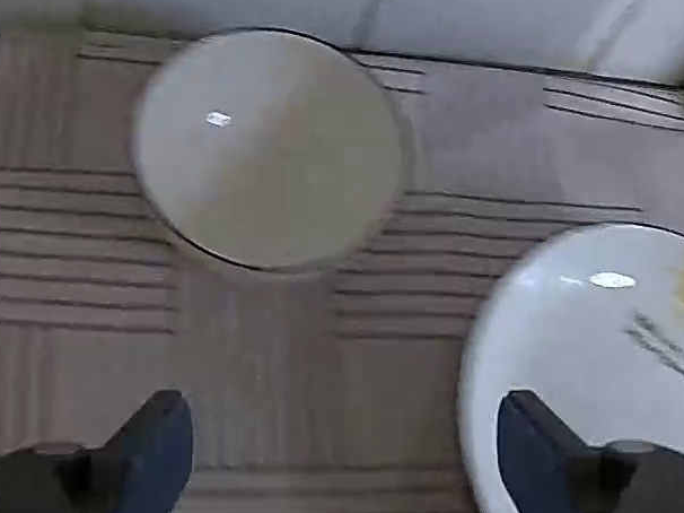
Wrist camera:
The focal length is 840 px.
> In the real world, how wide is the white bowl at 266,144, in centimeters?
11.9 centimeters
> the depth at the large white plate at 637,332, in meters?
0.392 meters
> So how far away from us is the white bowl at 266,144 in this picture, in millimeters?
390 millimeters
